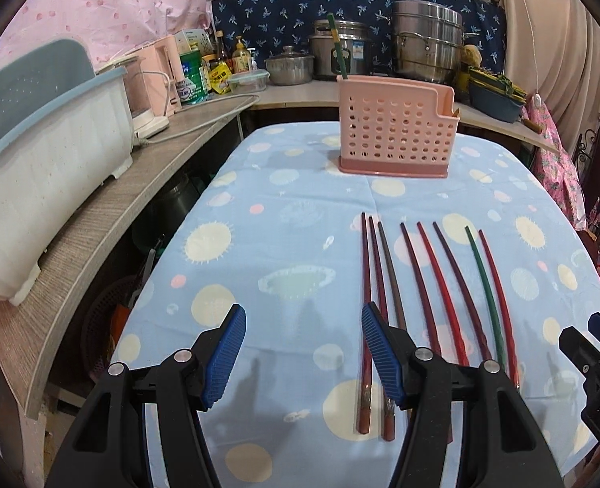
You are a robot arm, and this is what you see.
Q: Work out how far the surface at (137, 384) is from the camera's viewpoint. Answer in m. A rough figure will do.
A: 0.06
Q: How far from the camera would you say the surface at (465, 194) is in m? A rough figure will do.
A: 0.31
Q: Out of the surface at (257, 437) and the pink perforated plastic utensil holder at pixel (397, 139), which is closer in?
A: surface at (257, 437)
